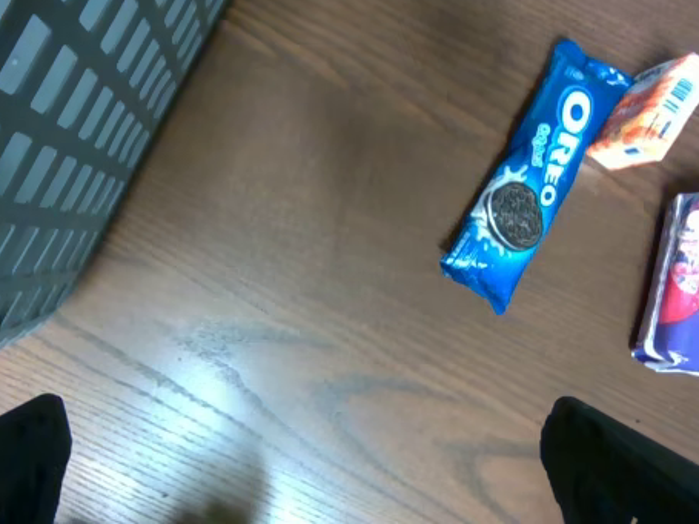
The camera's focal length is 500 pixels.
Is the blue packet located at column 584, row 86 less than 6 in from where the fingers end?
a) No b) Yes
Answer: a
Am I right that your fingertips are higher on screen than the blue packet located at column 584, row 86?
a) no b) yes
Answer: a
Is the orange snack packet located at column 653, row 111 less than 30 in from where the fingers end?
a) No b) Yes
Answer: b
